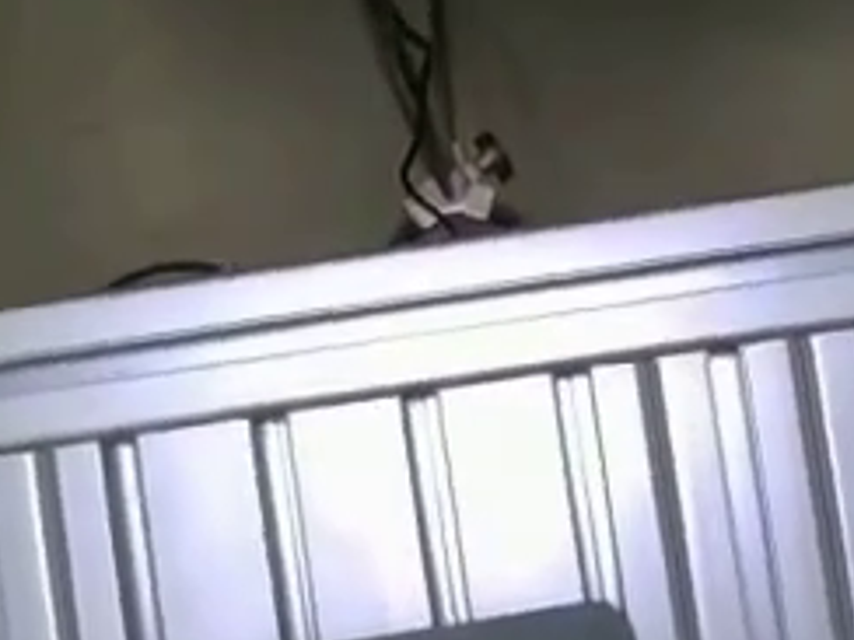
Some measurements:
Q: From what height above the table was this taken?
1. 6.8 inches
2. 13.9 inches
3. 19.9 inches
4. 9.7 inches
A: 2.
